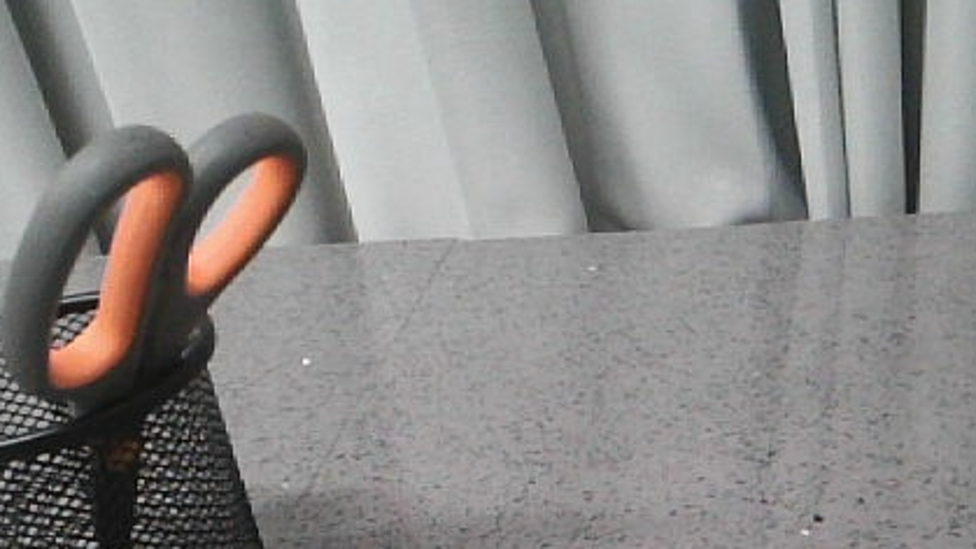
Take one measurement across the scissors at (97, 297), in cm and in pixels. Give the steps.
Physical size ≈ 7.0 cm
Endpoints: (29, 393), (221, 124)
Apparent size = √((221 - 29)² + (393 - 124)²) = 330 px
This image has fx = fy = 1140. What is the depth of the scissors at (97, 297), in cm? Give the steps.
Distance from the camera = focal length · physical size / apparent size = 1140 · 7.0 / 330 = 24.2 cm
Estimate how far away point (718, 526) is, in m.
0.36
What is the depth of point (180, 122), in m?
0.61
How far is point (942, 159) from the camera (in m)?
0.56
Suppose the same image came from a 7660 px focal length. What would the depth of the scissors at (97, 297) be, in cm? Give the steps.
Distance from the camera = focal length · physical size / apparent size = 7660 · 7.0 / 330 = 162.5 cm
